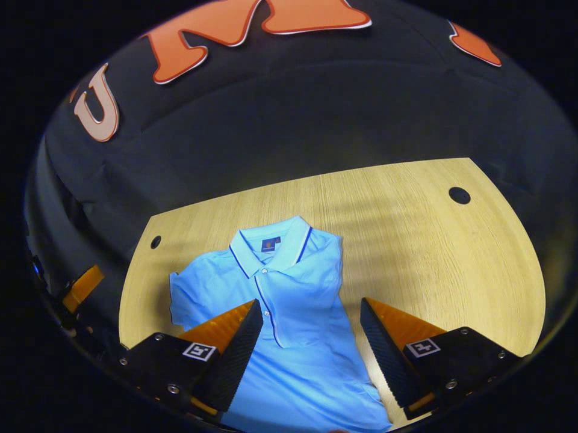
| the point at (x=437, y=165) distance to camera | 0.348 m |
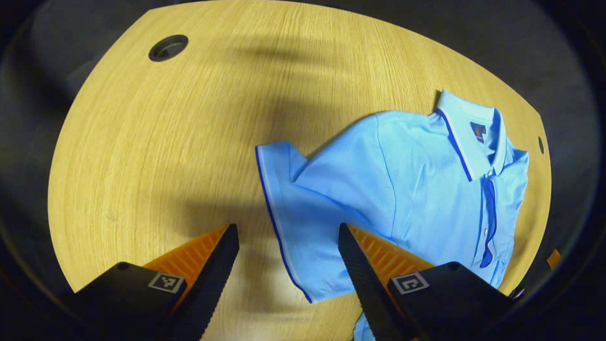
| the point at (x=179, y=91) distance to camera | 0.167 m |
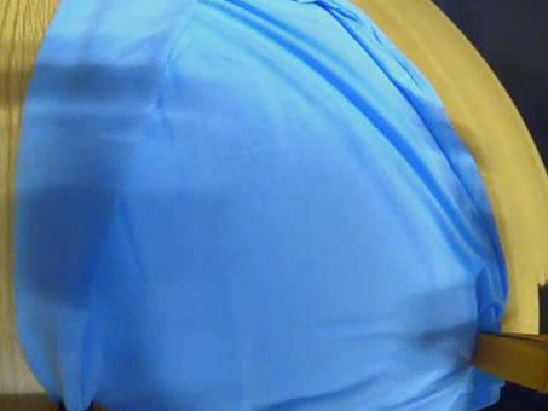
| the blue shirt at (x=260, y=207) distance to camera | 0.188 m |
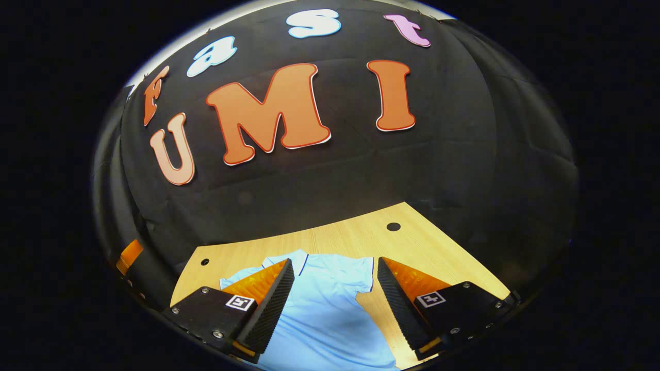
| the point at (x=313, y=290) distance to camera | 0.324 m |
